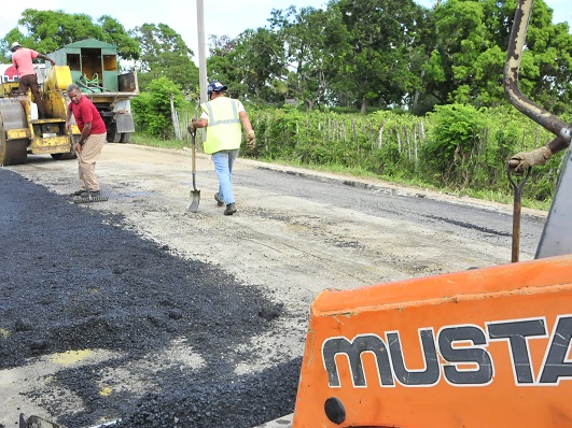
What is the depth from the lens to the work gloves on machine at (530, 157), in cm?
168.8
